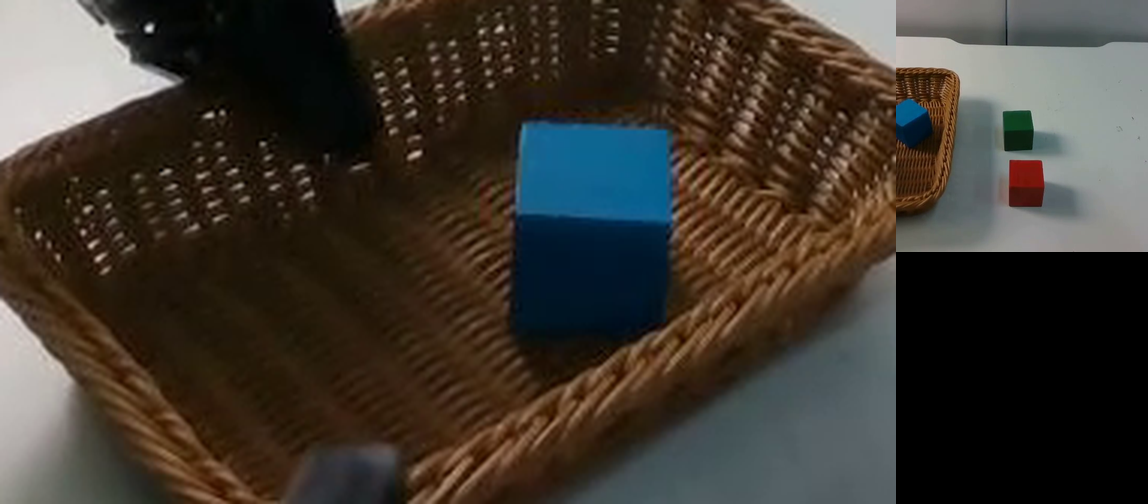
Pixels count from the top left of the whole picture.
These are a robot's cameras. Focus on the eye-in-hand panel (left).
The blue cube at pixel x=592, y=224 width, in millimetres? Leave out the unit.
50
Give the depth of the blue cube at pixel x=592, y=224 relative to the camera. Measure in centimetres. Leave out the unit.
58.3
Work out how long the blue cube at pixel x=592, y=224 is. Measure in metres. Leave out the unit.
0.072
